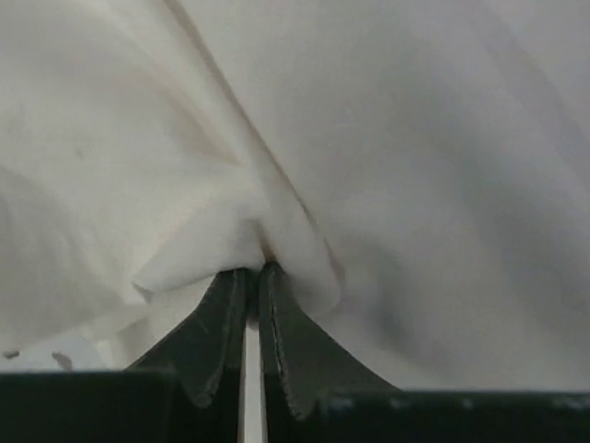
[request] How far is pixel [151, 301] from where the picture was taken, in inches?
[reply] about 6.6 inches
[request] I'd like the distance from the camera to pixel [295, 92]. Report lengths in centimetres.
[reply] about 13.4 centimetres
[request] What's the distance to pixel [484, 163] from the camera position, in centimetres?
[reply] about 12.6 centimetres
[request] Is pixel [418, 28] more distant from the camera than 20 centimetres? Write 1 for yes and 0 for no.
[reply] 0
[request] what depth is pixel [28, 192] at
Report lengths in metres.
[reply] about 0.175 metres
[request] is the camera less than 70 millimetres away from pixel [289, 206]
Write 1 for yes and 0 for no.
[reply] 0
